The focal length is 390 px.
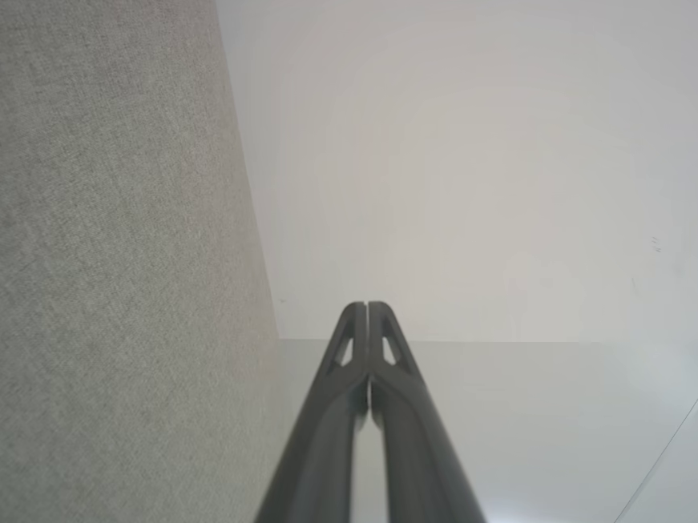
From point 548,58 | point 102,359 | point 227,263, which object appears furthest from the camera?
point 548,58

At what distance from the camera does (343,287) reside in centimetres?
75.1

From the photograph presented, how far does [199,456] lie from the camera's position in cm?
28.2

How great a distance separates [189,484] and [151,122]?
0.763 feet

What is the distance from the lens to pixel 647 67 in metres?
0.480

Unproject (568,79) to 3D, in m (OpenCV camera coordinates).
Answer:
(0.298, -0.247, 0.502)

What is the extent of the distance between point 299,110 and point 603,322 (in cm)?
67.4

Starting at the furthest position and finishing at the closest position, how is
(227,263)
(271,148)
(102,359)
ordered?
(271,148) > (227,263) > (102,359)

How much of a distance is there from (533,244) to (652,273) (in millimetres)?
225

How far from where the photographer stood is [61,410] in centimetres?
17.0

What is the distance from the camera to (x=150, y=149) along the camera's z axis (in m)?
0.221

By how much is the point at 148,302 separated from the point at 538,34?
21.22 inches

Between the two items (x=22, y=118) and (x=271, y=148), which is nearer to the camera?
(x=22, y=118)

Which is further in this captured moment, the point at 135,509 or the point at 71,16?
the point at 135,509

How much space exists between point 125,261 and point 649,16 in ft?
2.065

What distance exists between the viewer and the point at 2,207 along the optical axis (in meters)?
0.140

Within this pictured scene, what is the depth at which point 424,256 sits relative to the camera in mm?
691

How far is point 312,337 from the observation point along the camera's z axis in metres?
0.842

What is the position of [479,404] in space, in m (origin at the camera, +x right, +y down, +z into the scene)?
(0.311, 0.340, 0.927)

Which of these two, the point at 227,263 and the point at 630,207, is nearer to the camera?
the point at 227,263

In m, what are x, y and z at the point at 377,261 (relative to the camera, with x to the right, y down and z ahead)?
(0.052, 0.000, 0.709)

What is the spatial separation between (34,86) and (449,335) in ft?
2.479

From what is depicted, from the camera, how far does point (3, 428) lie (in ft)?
0.480
